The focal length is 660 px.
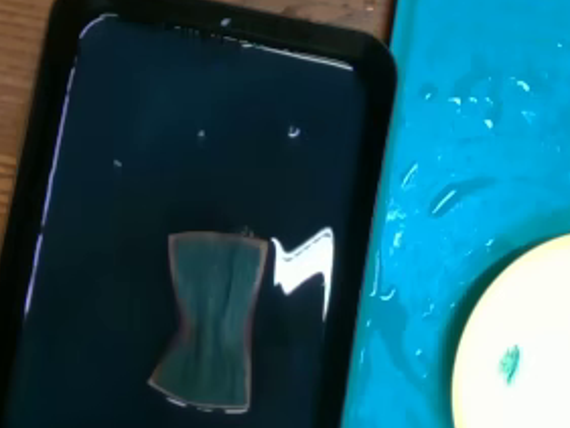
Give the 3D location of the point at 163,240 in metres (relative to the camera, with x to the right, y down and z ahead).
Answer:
(-0.068, 0.015, 0.374)

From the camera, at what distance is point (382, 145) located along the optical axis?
37.5cm

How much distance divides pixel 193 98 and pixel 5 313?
15.5cm

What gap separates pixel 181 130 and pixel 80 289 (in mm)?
104

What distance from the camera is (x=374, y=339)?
1.254 ft

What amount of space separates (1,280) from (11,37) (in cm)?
13.9

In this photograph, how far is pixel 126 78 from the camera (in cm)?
37.8

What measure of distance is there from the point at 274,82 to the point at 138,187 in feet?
0.32

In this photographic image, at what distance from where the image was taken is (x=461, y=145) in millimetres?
395

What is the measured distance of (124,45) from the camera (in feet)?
1.24

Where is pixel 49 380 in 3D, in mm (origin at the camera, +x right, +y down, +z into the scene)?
(-128, 91, 364)

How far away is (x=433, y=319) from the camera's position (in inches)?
15.18

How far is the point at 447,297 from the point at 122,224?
192mm

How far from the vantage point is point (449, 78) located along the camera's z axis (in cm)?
39.7

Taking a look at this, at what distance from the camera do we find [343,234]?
0.38 m

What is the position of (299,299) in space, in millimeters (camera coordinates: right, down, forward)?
(8, 49, 377)

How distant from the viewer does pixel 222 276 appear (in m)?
0.37

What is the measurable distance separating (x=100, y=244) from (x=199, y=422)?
113 mm
